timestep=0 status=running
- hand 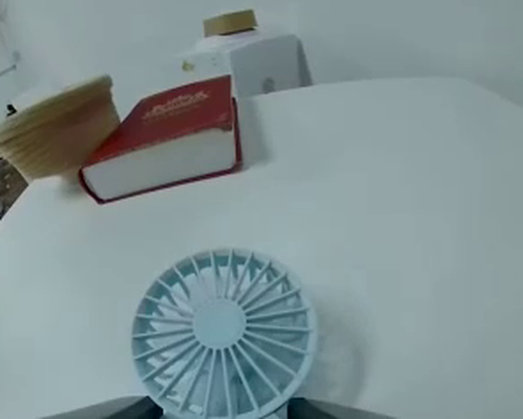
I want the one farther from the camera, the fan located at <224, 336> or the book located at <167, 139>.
The book.
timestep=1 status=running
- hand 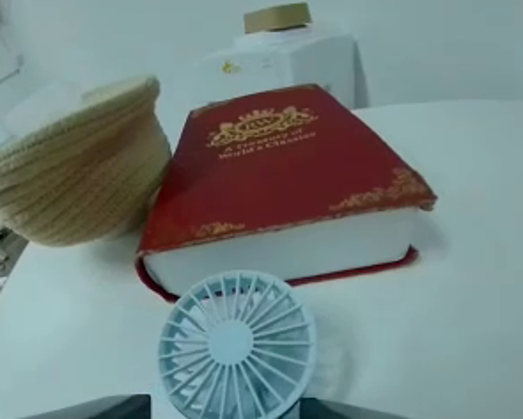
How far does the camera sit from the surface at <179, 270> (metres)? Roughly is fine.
0.17m.
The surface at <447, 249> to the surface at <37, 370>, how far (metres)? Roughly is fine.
0.35m.
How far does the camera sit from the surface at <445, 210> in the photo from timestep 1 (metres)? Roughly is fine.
0.23m.
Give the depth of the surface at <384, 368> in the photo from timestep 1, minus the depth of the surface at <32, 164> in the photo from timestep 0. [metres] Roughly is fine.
-0.13m.
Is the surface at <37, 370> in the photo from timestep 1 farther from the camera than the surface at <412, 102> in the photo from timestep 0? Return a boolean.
False
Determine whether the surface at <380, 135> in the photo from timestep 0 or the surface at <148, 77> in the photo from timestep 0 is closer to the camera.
The surface at <380, 135> in the photo from timestep 0.
